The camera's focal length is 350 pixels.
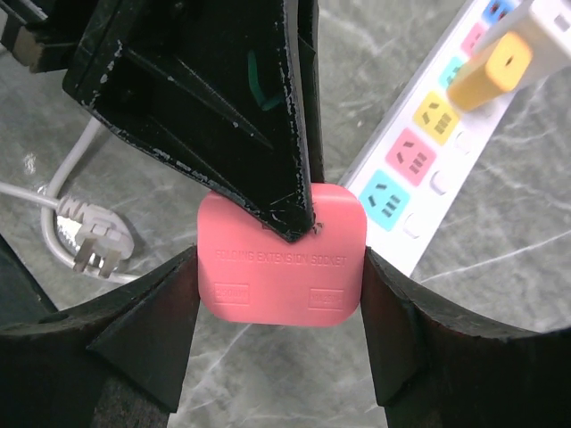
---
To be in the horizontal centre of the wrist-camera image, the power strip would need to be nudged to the left.
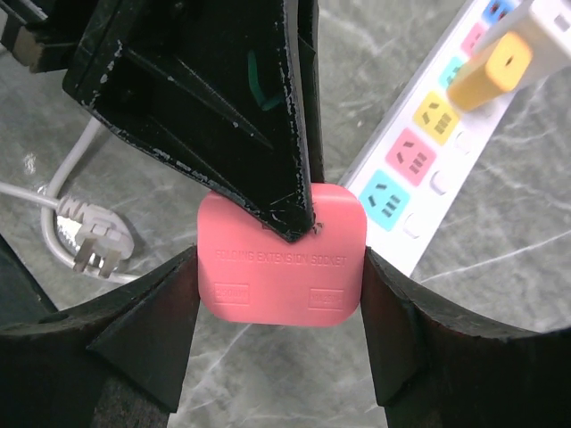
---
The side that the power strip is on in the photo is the right.
